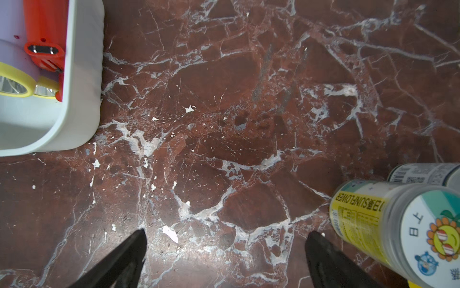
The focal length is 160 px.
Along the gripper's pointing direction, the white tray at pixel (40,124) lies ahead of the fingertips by 14.4 centimetres.
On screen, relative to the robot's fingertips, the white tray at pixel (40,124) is higher.
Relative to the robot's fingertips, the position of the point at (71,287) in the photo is lower.
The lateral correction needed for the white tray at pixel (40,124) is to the left.
